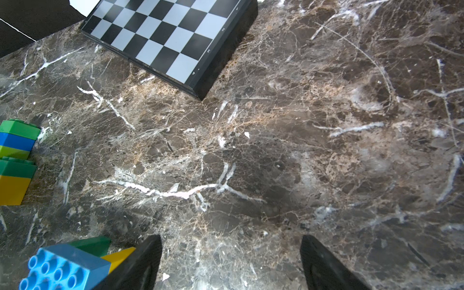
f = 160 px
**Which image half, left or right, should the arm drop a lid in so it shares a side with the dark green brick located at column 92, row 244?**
Left.

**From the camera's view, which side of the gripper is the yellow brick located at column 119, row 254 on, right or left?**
Left.

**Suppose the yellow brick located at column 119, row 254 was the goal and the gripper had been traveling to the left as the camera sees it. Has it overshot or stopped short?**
Stopped short.

